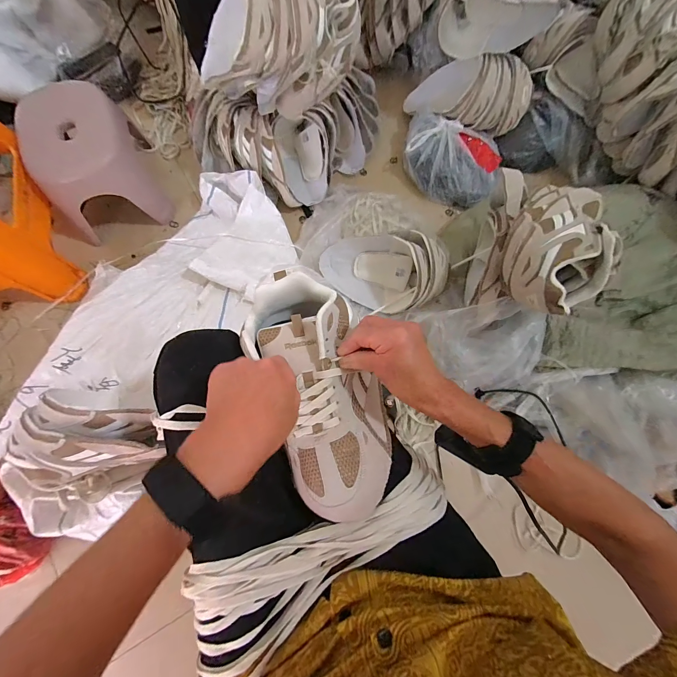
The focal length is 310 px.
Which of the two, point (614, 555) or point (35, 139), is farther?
point (35, 139)

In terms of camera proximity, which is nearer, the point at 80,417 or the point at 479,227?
the point at 80,417

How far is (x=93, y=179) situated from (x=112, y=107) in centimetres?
17.0

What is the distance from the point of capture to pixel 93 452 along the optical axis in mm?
470

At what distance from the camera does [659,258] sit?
2.227 ft

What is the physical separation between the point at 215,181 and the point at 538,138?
85.6 cm

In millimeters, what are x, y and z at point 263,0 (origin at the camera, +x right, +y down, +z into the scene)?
(-123, -562, 509)

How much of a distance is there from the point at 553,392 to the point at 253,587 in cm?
64.4

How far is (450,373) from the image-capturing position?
0.67 metres

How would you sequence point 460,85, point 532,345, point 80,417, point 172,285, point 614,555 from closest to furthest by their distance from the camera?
point 614,555 → point 80,417 → point 532,345 → point 172,285 → point 460,85

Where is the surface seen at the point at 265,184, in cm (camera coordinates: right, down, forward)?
(-19.1, -40.9, 81.7)

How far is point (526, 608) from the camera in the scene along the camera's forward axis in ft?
0.96

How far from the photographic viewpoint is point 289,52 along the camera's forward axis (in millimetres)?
556

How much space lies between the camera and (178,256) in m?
0.73

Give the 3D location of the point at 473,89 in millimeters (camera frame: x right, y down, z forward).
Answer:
(326, -602, 742)

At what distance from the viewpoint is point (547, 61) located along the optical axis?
0.76 meters

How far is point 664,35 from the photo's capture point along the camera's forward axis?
2.139ft

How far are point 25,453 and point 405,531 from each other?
54.3cm

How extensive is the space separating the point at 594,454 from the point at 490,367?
9.66 inches

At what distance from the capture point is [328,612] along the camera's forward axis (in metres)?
0.30

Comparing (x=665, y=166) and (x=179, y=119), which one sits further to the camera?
(x=179, y=119)

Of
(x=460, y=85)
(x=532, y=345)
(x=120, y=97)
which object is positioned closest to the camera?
(x=532, y=345)

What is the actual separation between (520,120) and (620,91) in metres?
0.20
